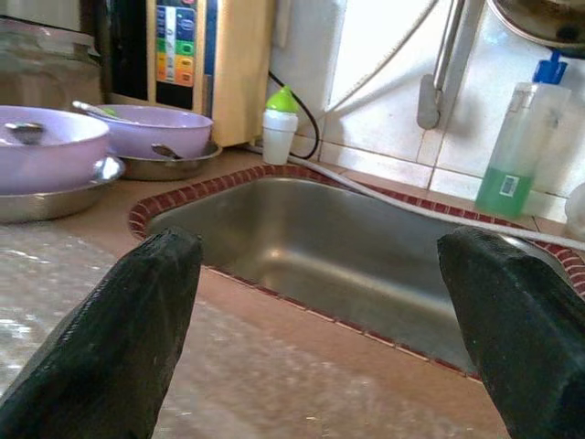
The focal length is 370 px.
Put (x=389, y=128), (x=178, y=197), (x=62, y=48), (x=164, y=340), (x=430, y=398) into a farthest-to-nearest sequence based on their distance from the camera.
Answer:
(x=389, y=128) > (x=62, y=48) > (x=178, y=197) > (x=430, y=398) > (x=164, y=340)

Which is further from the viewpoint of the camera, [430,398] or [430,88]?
[430,88]

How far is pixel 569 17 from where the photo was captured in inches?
16.83

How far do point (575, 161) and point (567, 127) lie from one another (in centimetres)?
4.8

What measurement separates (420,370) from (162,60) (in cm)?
52.5

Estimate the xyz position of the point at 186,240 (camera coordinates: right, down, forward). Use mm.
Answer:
(-26, 6, 90)

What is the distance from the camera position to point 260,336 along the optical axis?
7.95 inches

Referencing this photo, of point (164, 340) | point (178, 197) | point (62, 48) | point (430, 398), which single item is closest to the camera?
point (164, 340)

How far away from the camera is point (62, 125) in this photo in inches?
14.21

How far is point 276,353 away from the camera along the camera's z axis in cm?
19.1

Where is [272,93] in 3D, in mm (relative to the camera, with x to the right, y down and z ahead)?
(-33, -213, 644)

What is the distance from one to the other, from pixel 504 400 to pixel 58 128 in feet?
1.362

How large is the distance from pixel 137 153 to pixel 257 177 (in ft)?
0.590

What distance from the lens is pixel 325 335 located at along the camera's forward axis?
0.693ft

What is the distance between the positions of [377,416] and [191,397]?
83mm

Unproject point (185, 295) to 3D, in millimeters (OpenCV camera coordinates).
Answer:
(-25, 19, 85)

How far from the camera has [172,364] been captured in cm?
8.0

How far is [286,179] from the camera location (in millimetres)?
562

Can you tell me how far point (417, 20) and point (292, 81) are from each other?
9.17 inches

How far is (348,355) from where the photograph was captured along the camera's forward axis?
199 mm

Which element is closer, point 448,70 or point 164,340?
point 164,340

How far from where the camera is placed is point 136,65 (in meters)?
0.556

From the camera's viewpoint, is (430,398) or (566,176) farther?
(566,176)
